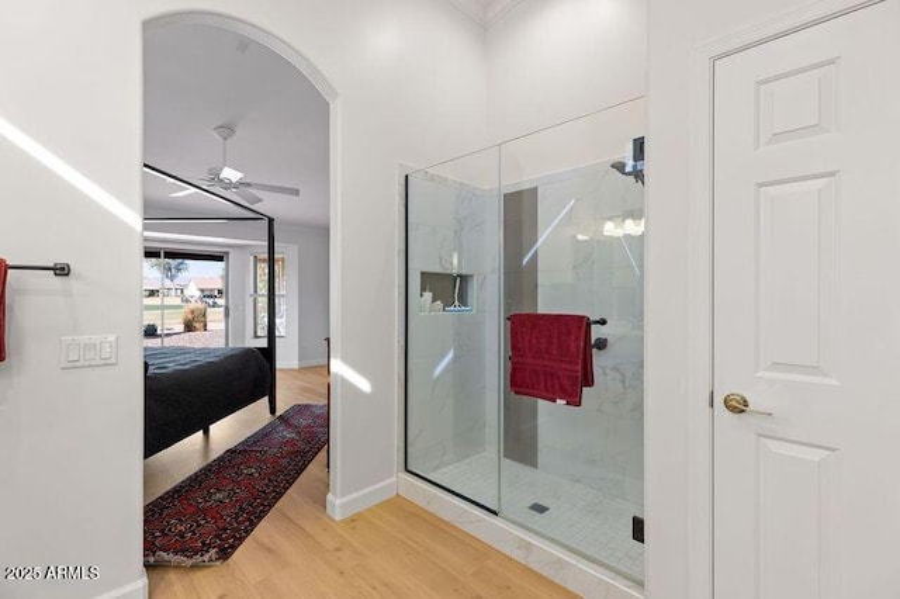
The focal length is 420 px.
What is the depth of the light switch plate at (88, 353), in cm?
164.9
